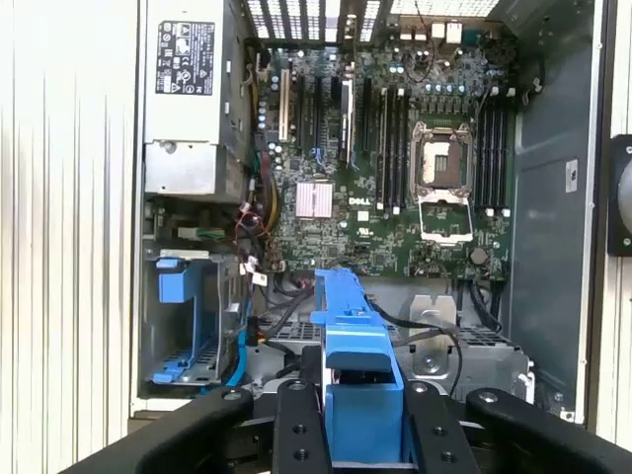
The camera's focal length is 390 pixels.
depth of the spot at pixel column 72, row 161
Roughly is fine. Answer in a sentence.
The spot at pixel column 72, row 161 appears at a camera distance of 52 centimetres.
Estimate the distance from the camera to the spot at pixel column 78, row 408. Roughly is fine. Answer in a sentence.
The camera depth at the spot at pixel column 78, row 408 is 52 centimetres.
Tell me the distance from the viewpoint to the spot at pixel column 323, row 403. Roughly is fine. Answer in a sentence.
Measured from the camera, the spot at pixel column 323, row 403 is 11 centimetres away.
